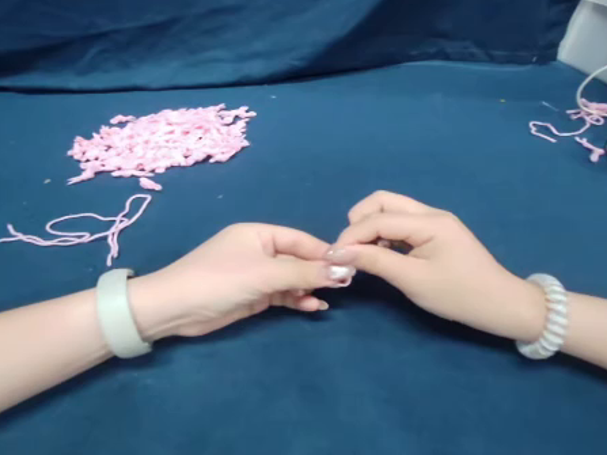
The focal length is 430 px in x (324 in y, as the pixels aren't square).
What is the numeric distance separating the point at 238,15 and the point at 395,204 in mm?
498

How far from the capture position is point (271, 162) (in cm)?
44.0

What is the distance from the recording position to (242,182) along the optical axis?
0.415m

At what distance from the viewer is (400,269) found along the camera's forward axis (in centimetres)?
25.5

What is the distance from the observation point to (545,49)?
62.3 centimetres

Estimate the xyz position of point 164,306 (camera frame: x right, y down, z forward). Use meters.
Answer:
(-0.074, 0.054, 0.242)

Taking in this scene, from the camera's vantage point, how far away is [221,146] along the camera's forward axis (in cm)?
45.2

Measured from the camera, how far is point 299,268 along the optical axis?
0.254m

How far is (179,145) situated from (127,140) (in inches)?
2.53

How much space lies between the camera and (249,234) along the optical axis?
0.275 metres

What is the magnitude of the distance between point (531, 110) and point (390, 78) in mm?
217

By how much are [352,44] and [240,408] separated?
23.37 inches

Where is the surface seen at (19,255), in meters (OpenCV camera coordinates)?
(-0.225, 0.029, 0.346)

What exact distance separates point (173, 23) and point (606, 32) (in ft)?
2.048

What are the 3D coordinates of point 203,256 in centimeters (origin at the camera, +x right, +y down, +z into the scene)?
(-5.9, 2.2, 26.0)

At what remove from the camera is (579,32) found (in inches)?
23.44

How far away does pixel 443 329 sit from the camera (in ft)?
0.950
